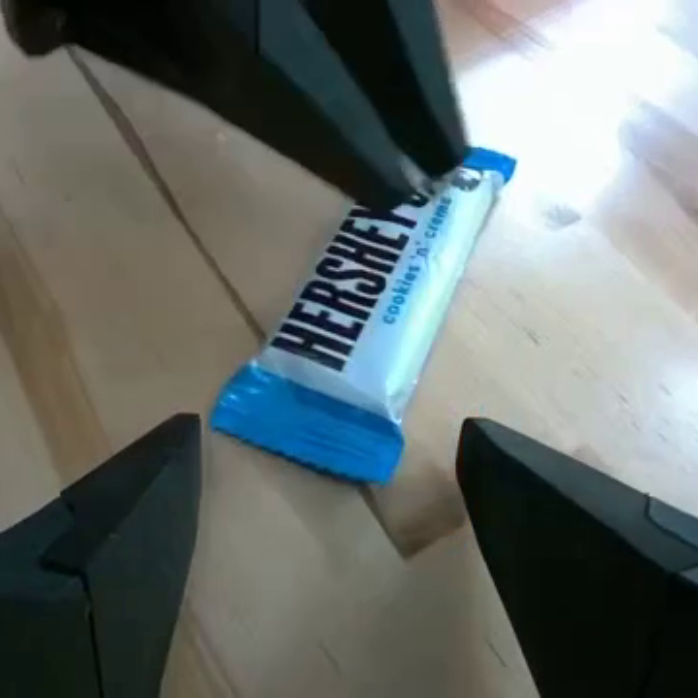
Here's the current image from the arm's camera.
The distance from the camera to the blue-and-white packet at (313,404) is 5 inches.
